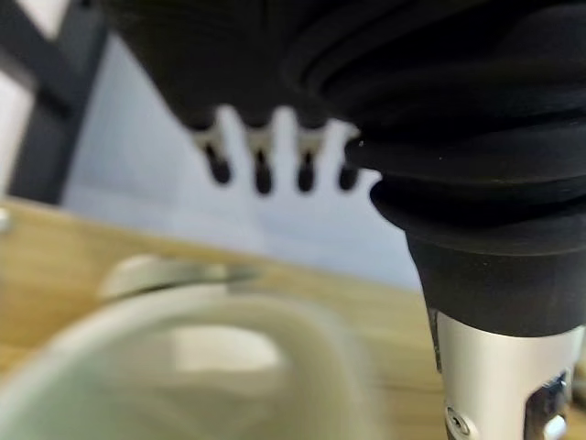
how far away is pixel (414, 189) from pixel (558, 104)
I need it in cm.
3.4

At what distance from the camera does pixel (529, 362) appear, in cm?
9.8

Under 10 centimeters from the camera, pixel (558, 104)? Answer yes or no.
Yes

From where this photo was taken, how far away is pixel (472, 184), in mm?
69

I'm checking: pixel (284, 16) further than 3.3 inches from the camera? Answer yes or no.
No

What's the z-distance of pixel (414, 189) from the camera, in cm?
8.2

